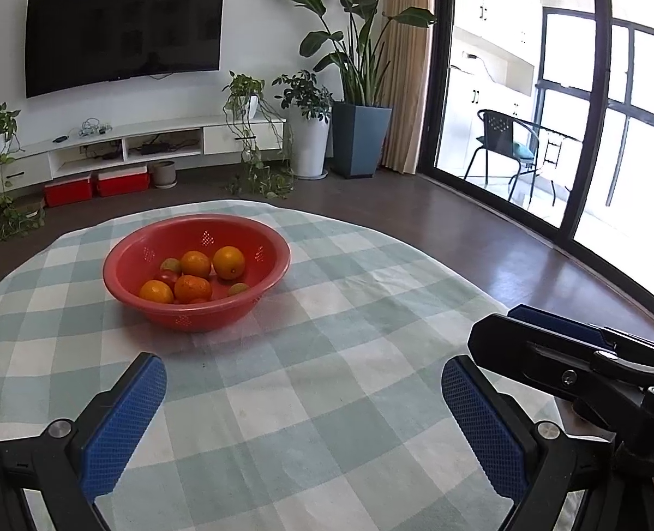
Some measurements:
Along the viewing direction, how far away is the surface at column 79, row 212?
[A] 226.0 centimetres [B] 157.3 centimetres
[B]
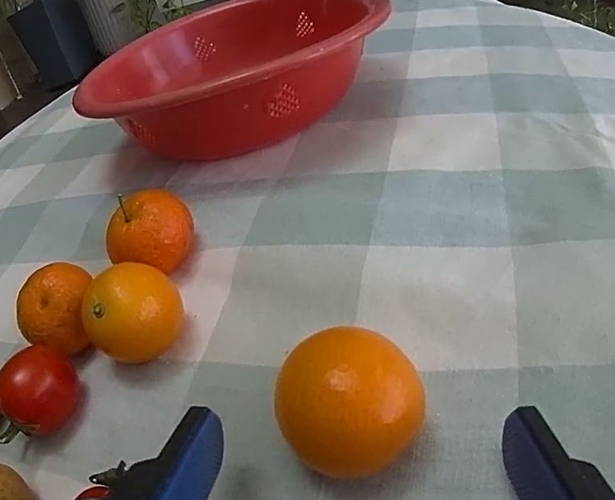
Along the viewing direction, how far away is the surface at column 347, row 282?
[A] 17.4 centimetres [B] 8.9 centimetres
[A]
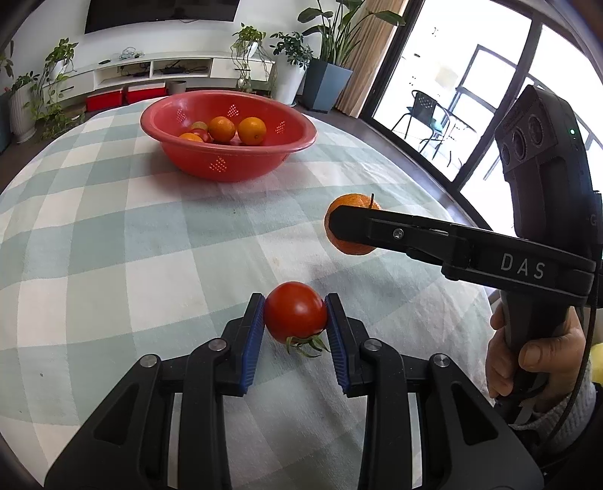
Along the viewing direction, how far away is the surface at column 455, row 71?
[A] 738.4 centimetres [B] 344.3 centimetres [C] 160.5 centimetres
[C]
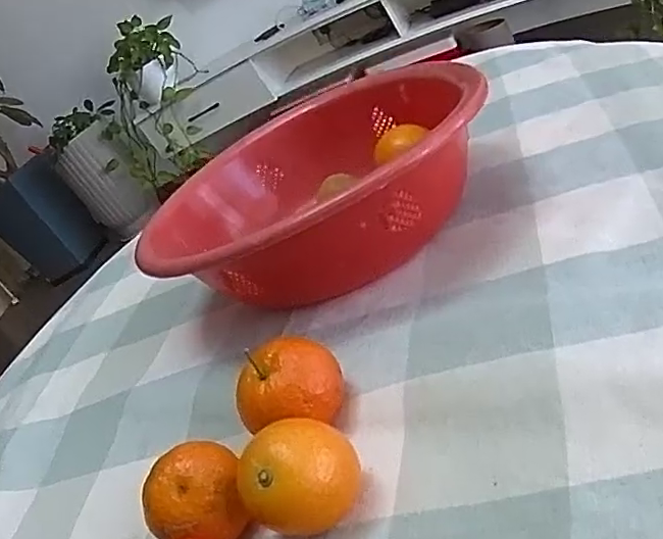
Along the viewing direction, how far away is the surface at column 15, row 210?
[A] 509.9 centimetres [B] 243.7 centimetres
[B]
